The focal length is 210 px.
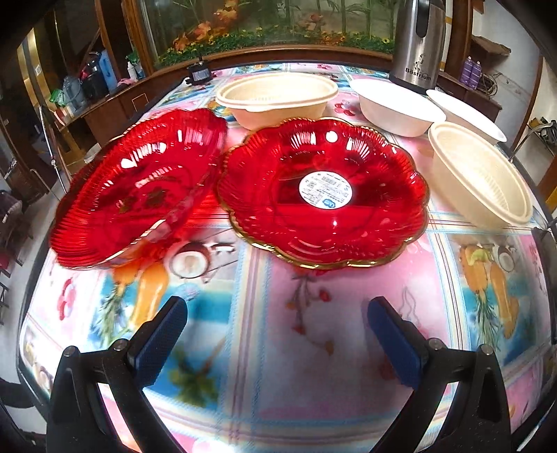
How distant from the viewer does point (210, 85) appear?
0.393m

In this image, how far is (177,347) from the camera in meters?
0.110

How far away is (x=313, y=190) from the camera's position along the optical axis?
0.555 ft

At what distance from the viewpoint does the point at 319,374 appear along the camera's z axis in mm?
99

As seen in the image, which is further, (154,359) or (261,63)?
(261,63)

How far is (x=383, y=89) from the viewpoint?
0.231 metres

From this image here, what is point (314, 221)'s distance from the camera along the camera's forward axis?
0.153 meters

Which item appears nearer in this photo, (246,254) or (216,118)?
(246,254)

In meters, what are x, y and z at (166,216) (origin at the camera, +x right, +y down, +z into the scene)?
(-0.066, -0.011, 0.115)

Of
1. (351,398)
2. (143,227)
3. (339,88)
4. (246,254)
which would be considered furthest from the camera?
(339,88)

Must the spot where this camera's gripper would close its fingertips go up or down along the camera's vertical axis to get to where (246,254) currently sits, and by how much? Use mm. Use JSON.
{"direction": "up", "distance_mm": 21}

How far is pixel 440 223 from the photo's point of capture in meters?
0.146

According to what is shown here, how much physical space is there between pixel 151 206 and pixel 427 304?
0.801 ft

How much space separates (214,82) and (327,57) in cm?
88.8

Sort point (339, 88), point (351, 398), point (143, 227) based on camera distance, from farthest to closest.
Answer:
1. point (339, 88)
2. point (143, 227)
3. point (351, 398)

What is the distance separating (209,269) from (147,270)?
5.5cm

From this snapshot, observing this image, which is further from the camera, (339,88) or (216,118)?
(339,88)

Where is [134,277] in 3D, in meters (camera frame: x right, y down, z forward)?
(-0.112, 0.034, 0.138)

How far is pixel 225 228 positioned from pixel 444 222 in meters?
0.188

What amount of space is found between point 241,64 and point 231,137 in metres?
0.451

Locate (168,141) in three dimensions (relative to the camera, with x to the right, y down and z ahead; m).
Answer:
(-0.127, -0.109, 0.208)

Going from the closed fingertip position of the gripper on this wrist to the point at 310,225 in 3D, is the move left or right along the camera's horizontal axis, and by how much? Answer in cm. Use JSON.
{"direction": "right", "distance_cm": 2.3}

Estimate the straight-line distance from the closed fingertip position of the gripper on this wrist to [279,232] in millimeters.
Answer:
39

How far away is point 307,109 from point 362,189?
100mm

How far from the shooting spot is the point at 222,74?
0.442m

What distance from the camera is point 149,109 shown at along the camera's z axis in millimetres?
363

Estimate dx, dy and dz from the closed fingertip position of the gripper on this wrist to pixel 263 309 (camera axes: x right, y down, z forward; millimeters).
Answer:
(-9, 10, -8)
